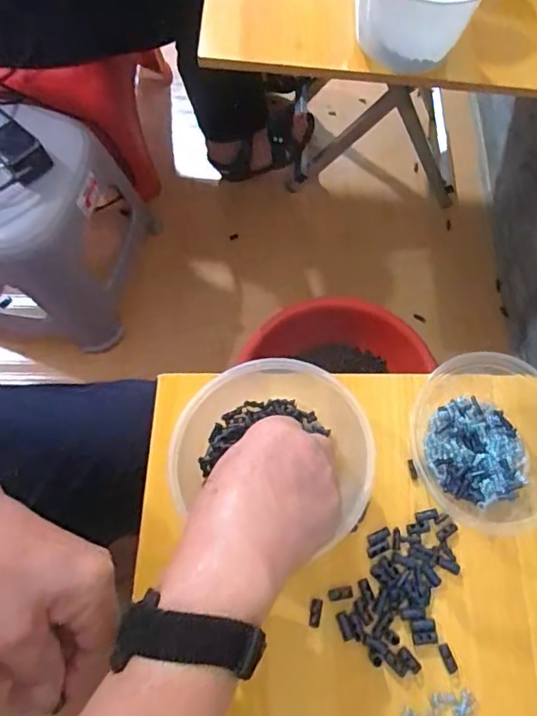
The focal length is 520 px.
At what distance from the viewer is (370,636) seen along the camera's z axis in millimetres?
399

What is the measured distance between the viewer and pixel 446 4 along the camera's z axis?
487 millimetres

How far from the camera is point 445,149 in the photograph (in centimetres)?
103.4

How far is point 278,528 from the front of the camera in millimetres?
313

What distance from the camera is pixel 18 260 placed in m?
0.81

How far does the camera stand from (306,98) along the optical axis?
1170 millimetres

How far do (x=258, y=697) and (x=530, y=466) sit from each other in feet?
0.88

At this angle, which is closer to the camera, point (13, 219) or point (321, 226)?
point (13, 219)

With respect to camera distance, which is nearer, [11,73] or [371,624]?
[371,624]

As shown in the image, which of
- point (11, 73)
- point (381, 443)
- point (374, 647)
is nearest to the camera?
point (374, 647)

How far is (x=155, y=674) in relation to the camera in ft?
0.89

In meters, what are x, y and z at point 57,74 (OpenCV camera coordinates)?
(-0.328, -0.462, 0.855)

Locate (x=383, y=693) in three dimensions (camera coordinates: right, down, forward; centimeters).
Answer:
(8.8, 23.4, 39.1)

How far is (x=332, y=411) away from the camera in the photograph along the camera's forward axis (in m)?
0.45

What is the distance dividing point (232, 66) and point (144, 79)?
2.491 feet

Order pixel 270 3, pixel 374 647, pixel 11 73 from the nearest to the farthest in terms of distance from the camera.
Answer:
pixel 374 647
pixel 270 3
pixel 11 73

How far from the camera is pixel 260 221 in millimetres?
1080

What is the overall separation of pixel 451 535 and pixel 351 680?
12.4cm

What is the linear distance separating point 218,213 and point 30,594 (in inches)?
34.44

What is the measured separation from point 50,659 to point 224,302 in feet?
2.62

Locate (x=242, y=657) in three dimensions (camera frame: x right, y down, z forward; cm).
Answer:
(-0.8, 14.2, 27.7)

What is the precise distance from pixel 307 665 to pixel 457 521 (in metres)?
0.15

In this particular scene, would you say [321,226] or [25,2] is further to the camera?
[321,226]
